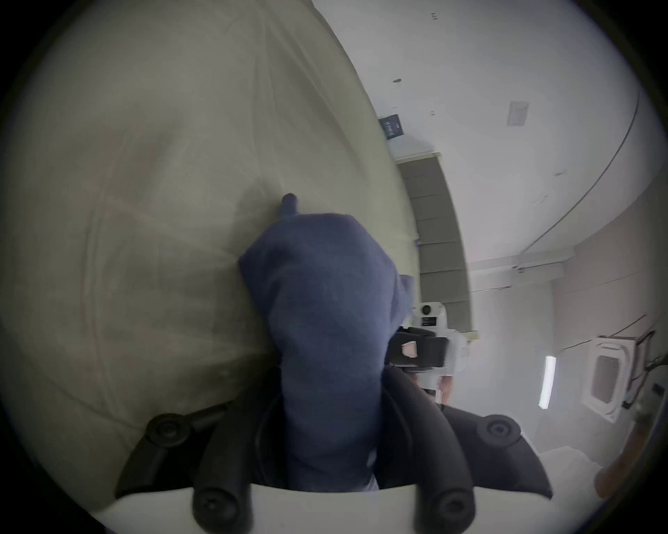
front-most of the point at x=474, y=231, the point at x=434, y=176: point at x=434, y=176
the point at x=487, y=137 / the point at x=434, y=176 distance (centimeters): 55.1
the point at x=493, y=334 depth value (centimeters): 241.1
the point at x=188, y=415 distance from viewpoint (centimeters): 5.9
